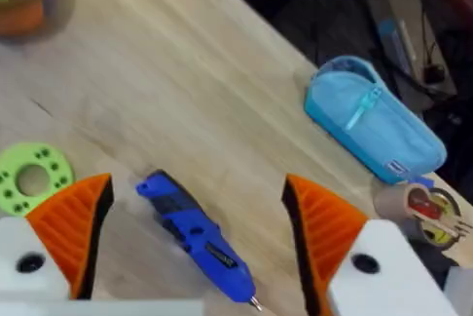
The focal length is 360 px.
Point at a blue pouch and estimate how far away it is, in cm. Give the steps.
Location: (376, 116)
Edge pixels: (348, 150), (398, 99)
Apparent span = sqrt((398 - 348)^2 + (150 - 99)^2) = 71 px
True span ≈ 10.4 cm
Distance = focal length * true span / apparent span = 360 * 10.4 / 71 = 52.7 cm
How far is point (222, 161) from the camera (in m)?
0.51
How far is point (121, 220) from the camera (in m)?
0.46
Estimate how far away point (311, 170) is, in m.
0.56
